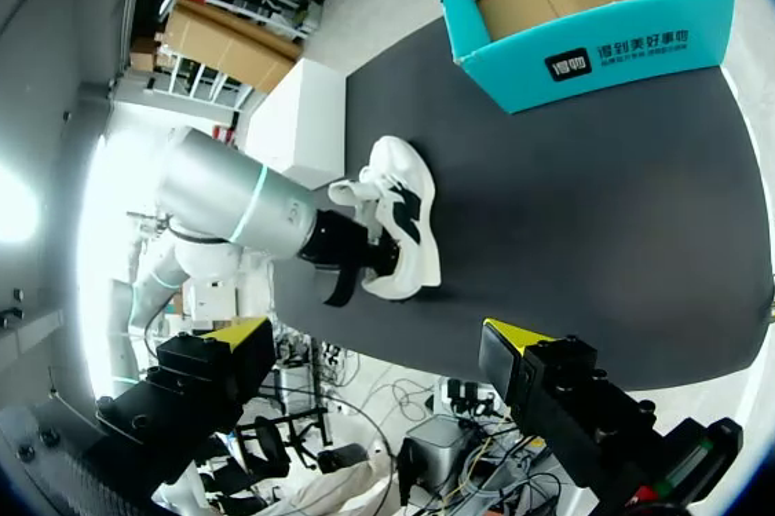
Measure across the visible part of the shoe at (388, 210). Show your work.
Real span ≈ 24.3 cm
Opposite edges: (370, 159), (418, 290)
Span in pixels = sqrt((418 - 370)^2 + (290 - 159)^2) = 140 px
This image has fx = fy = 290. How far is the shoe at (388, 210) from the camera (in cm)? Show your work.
Distance = focal length * real span / span in pixels = 290 * 24.3 / 140 = 50.3 cm
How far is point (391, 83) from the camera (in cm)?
60.4
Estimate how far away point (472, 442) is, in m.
0.898
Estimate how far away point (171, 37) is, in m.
2.314
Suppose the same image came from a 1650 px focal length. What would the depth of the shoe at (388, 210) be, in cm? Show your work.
Distance = focal length * real span / span in pixels = 1650 * 24.3 / 140 = 286.4 cm
